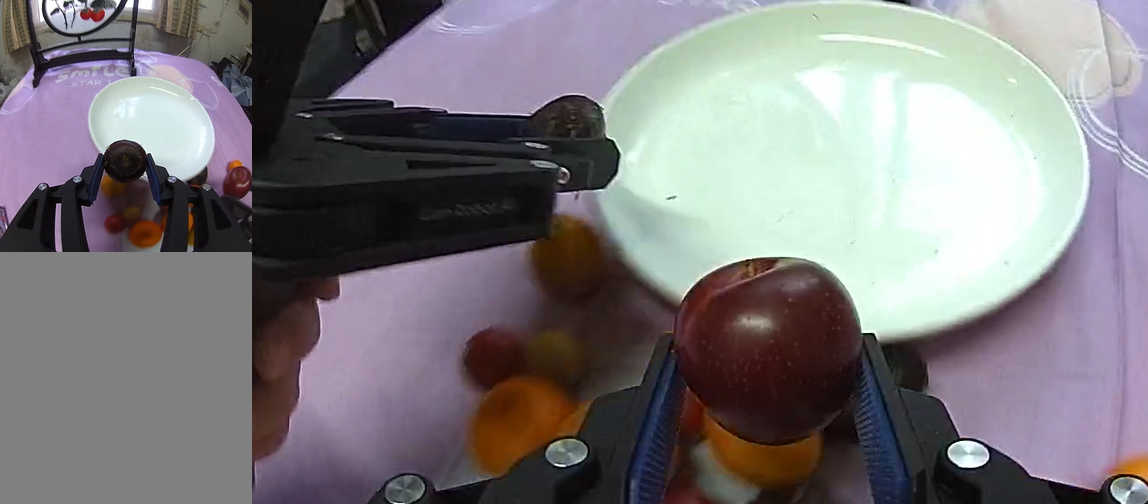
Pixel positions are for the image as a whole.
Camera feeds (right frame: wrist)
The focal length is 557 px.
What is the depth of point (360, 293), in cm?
26.5
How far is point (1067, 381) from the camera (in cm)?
20.1
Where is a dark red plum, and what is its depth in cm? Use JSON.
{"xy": [768, 347], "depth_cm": 9.7}
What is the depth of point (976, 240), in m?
0.25
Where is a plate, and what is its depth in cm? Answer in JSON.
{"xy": [909, 145], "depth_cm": 29.6}
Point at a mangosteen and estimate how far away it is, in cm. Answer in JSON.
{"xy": [574, 116], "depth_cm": 20.2}
